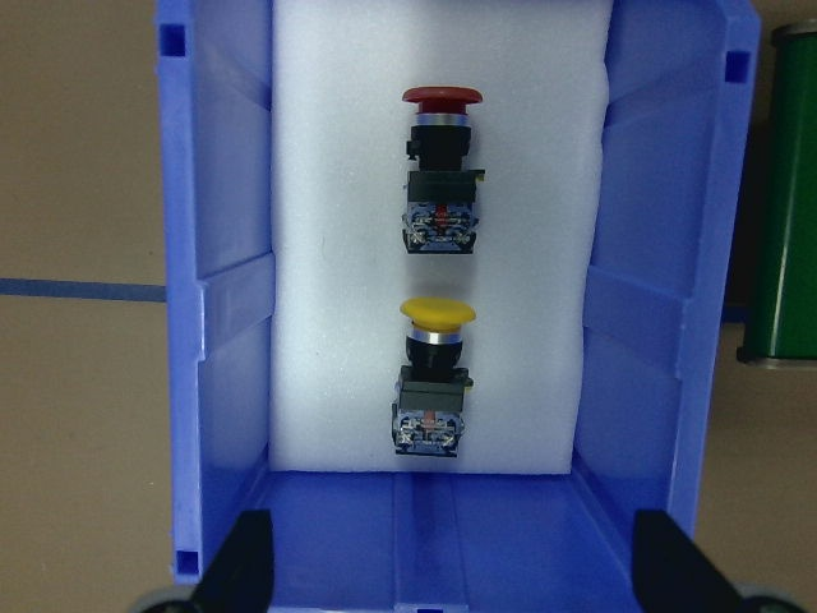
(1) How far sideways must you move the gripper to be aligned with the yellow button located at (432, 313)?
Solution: Left: 0.003 metres.
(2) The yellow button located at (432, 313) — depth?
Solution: 0.293 metres.
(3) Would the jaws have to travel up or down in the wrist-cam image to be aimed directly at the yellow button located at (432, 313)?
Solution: Up.
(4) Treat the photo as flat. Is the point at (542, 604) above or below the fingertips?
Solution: Below.
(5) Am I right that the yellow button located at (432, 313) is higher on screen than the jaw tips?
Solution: Yes.
